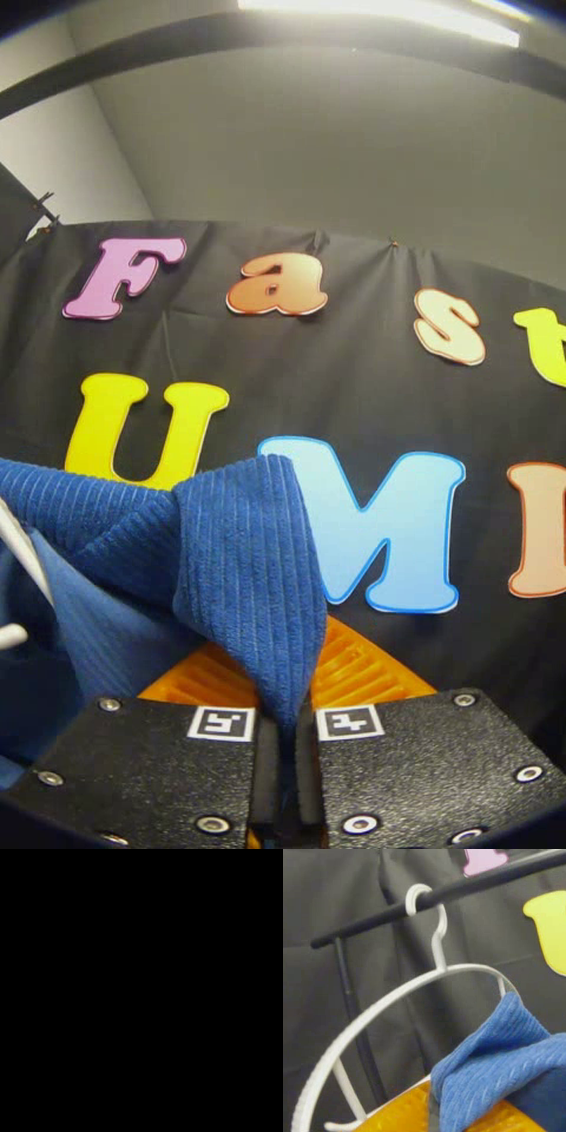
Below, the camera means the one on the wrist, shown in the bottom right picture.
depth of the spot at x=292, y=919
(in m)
0.775

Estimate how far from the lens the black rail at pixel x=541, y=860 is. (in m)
0.187

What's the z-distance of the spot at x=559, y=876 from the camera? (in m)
0.741

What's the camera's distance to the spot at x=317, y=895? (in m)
0.861

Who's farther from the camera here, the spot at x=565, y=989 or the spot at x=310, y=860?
spot at x=310, y=860

